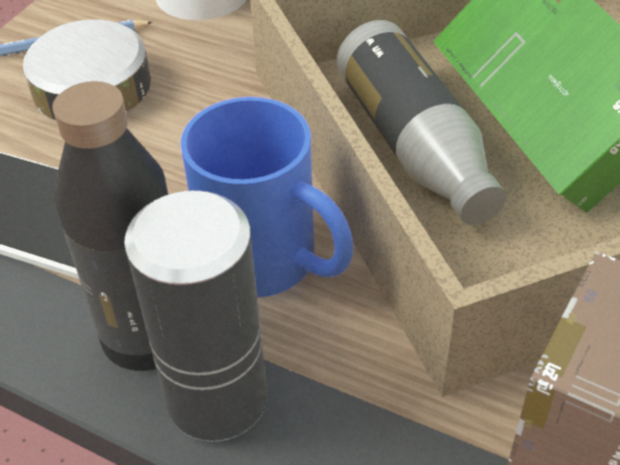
(1) What depth would a depth sensor at the camera report for the can near x=201, y=311?
A. 22 cm
B. 69 cm
C. 39 cm
D. 123 cm
Solution: C.
(2) Say how far the mug near x=270, y=200 is from the bottle near x=419, y=119.
A. 35 cm
B. 8 cm
C. 21 cm
D. 13 cm
Solution: D.
(3) Tell me the distance from the viewpoint to point x=107, y=227.
A. 63 cm
B. 42 cm
Solution: B.
(4) Does the bottle near x=419, y=119 fall at a range of less than 80 cm from the camera?
A. No
B. Yes
Solution: B.
(5) Guess how far the mug near x=270, y=200 is from the lens.
A. 48 cm
B. 24 cm
C. 12 cm
D. 6 cm
Solution: A.
(6) Point x=181, y=363 vs point x=63, y=60: is the first one farther from the camera?
A. Yes
B. No
Solution: B.
